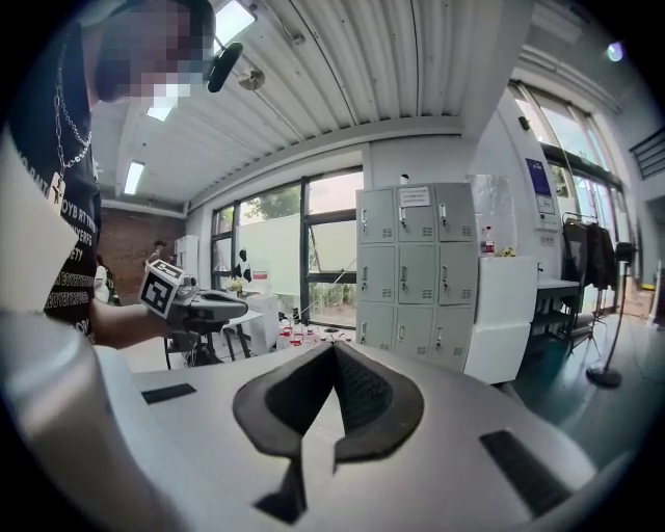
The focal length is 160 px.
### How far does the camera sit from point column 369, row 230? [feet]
3.9 ft

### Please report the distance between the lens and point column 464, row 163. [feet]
4.0 ft

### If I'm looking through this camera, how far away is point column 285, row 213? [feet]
8.1 ft

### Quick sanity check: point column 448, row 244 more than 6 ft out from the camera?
No

